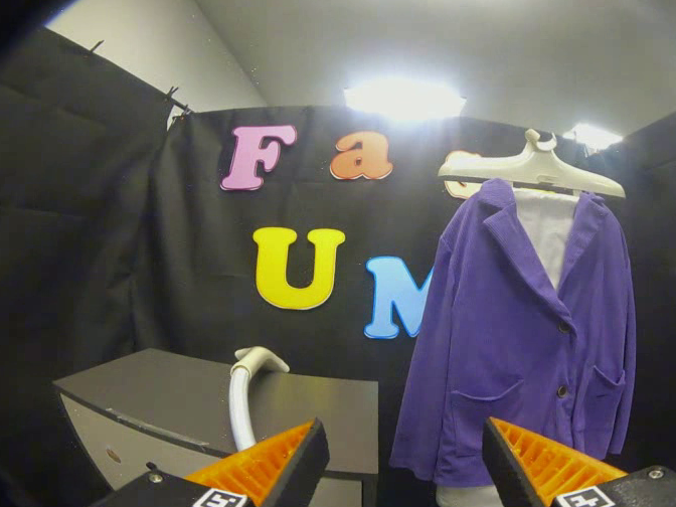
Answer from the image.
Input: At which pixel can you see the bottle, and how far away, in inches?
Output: There isn't a bottle in this view.
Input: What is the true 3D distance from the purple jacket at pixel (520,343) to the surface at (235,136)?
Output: My estimate is 49.4 inches.
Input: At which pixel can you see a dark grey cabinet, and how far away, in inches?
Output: (194,403), 16.1 inches
